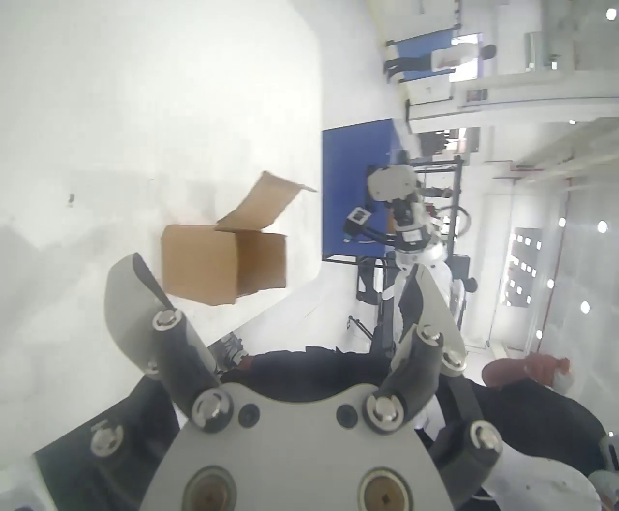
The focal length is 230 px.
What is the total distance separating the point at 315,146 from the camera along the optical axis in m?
0.567

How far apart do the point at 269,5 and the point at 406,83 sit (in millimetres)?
5596

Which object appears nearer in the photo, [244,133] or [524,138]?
[244,133]

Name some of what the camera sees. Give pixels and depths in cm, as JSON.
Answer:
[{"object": "carton", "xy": [223, 263], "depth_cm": 22.5}]

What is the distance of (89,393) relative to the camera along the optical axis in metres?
0.205

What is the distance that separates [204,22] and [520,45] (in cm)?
686.9

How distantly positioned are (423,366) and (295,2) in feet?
7.739

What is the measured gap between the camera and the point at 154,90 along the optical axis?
0.239 m

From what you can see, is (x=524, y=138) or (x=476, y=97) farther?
(x=524, y=138)

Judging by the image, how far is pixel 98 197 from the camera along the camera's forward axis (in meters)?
0.206

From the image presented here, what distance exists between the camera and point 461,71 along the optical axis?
4.455 metres

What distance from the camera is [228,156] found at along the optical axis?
0.340 metres

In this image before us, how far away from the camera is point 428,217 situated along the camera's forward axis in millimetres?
361

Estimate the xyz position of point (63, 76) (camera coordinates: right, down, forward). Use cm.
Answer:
(-20.0, -15.1, 17.1)

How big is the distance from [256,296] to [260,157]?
0.809 ft

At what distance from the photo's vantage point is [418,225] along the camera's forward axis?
13.90 inches

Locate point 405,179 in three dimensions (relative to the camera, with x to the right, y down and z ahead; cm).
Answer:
(13.9, -10.1, 30.5)

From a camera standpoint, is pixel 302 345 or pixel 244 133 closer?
pixel 244 133
